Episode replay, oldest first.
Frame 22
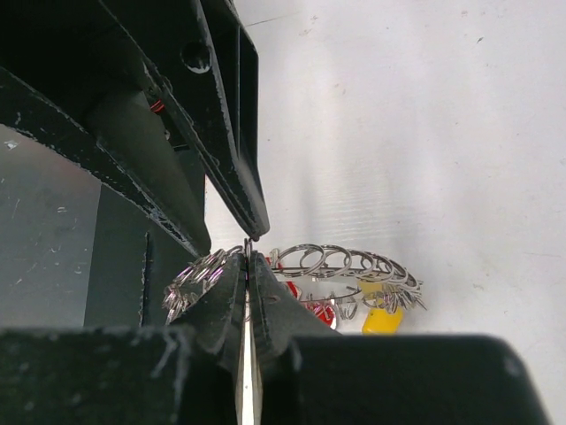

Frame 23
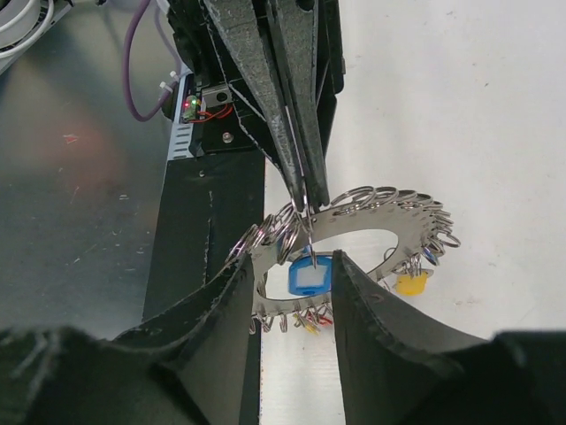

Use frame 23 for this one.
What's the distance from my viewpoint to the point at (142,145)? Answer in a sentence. Along the camera's viewing axis, the point at (142,145) is 20.0 inches out.
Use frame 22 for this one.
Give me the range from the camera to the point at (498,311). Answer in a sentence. The camera depth at the point at (498,311) is 11.5 inches.
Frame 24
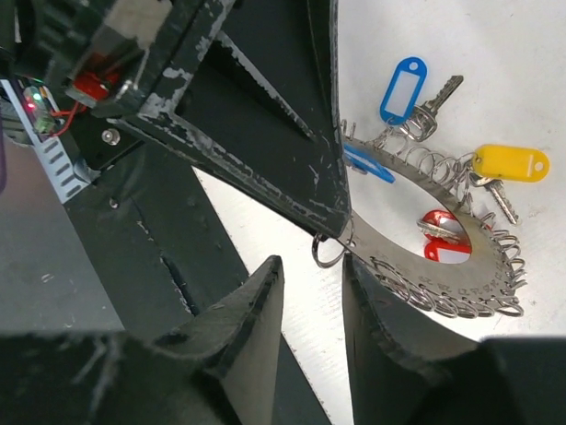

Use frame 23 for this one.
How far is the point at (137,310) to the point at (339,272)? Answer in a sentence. Measured point to point, the point at (137,310) and the point at (339,272) are 13.6 inches apart.
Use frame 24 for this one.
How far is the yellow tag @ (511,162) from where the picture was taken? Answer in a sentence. The distance from the camera to the yellow tag @ (511,162) is 9.9 inches.
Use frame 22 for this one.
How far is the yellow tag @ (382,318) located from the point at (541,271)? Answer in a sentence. The Euclidean distance from the yellow tag @ (382,318) to the point at (541,271) measures 4.8 inches.
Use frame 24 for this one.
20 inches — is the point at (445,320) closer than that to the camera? yep
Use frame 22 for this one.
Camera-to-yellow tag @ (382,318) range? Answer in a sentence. The estimated depth of the yellow tag @ (382,318) from the camera is 11.7 inches.
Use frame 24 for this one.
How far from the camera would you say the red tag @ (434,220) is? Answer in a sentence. Relative to the camera, the red tag @ (434,220) sits at a depth of 10.7 inches.
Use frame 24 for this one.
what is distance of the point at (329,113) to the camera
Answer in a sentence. The camera depth at the point at (329,113) is 4.9 inches.
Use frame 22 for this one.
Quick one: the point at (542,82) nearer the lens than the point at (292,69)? yep
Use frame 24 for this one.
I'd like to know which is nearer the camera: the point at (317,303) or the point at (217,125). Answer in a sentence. In the depth comparison of the point at (317,303) and the point at (217,125), the closer one is the point at (217,125).
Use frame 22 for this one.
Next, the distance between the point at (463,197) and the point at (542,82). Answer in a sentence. The vector from the point at (463,197) to the point at (542,82) has a length of 4.9 inches.
